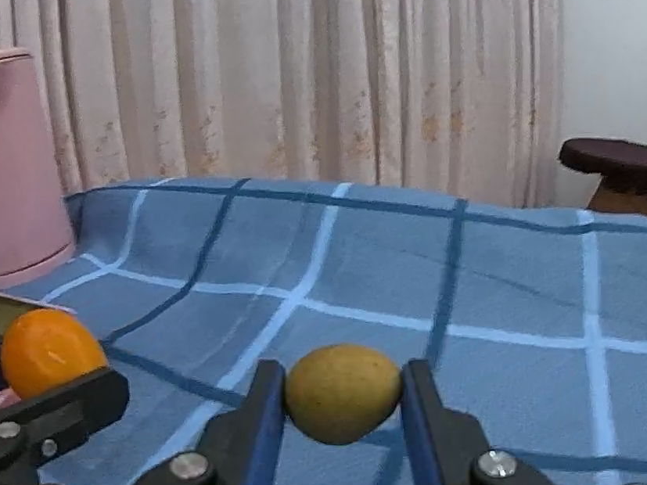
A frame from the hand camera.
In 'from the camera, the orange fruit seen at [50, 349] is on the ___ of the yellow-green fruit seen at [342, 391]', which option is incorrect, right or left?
right
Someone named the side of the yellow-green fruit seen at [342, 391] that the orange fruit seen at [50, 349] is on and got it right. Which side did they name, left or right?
left
